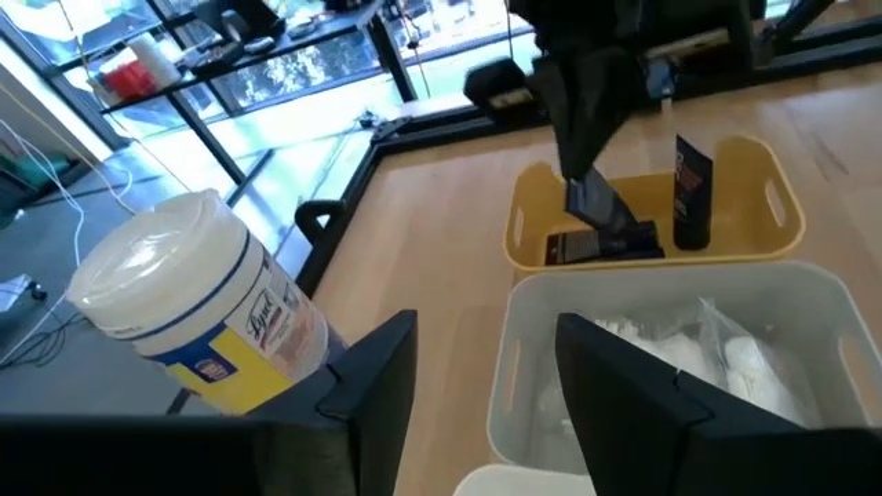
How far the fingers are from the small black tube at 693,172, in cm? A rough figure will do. The small black tube at 693,172 sits 31 cm from the gripper's fingertips.
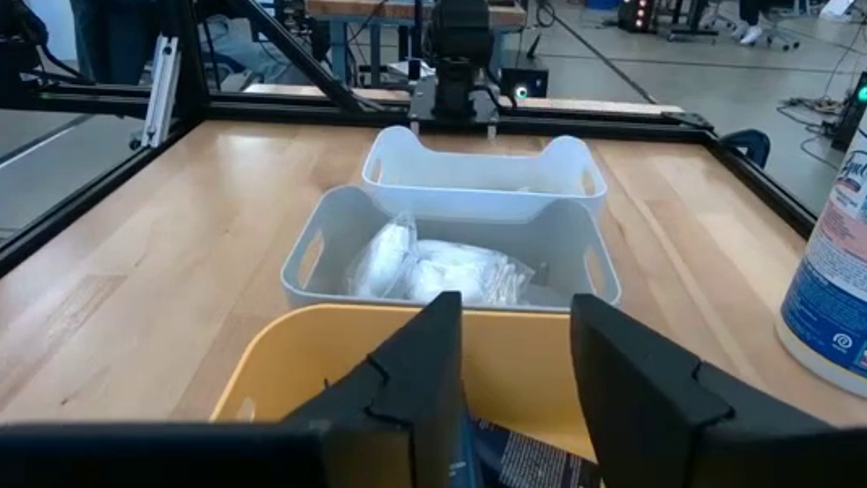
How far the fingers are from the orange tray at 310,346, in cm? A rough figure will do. The orange tray at 310,346 sits 19 cm from the gripper's fingertips.
